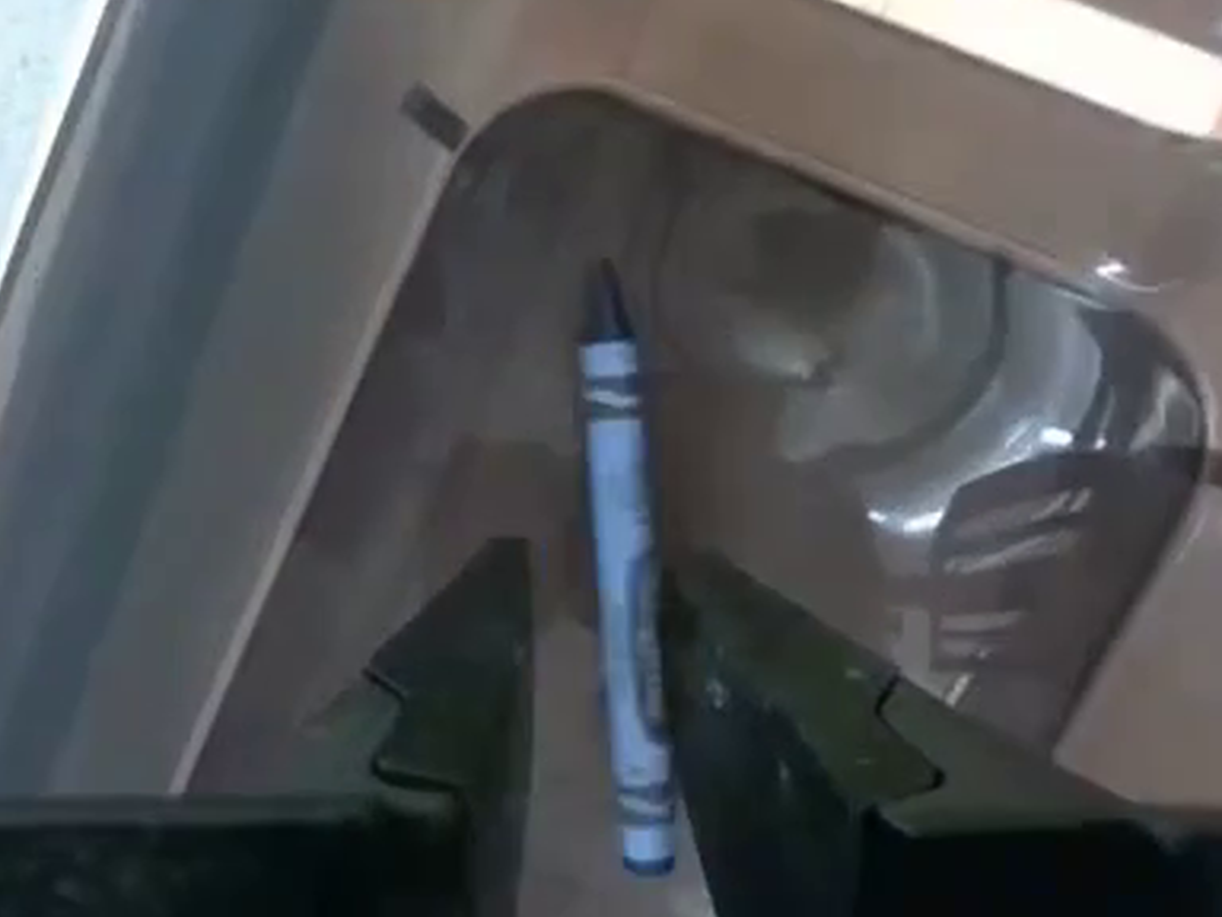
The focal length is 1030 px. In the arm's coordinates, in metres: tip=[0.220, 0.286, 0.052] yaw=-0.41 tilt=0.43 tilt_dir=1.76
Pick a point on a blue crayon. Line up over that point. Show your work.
Blue crayon: at (615, 558)
Spot straight below the gripper: (660, 529)
Gap right in the image ≈ -0.005 m
Gap up in the image ≈ -0.003 m
Image right, in the arm's axes = (cos(yaw), sin(yaw)) = (cos(-0.41), sin(-0.41)) = (0.917, -0.399)
Image up, in the arm's axes = (-sin(yaw), cos(yaw)) = (0.399, 0.917)
Move = gap right · image right + gap up · image up = -0.005 · (0.917, -0.399) + (-0.003) · (0.399, 0.917) = (-0.006, -0.001) m
New position = tip + move = (0.220, 0.286) + (-0.006, -0.001) = (0.214, 0.285) m
Length of the move = √((-0.006)² + (-0.001)²) = 0.006 m
Already lined up (within 0.02 m)? 0.006 < 0.02, so yes
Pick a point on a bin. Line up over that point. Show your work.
Bin: at (275, 304)
Spot straight below the gripper: (660, 529)
Gap right in the image ≈ -0.064 m
Gap up in the image ≈ 0.037 m
Image right, in the arm's axes = (cos(yaw), sin(yaw)) = (cos(-0.41), sin(-0.41)) = (0.917, -0.399)
Image up, in the arm's axes = (-sin(yaw), cos(yaw)) = (0.399, 0.917)
Move = gap right · image right + gap up · image up = -0.064 · (0.917, -0.399) + 0.037 · (0.399, 0.917) = (-0.044, 0.059) m
New position = tip + move = (0.220, 0.286) + (-0.044, 0.059) = (0.176, 0.345) m
Length of the move = √((-0.044)² + 0.059²) = 0.074 m
Already lined up (within 0.02 m)? 0.074 ≥ 0.02, so no
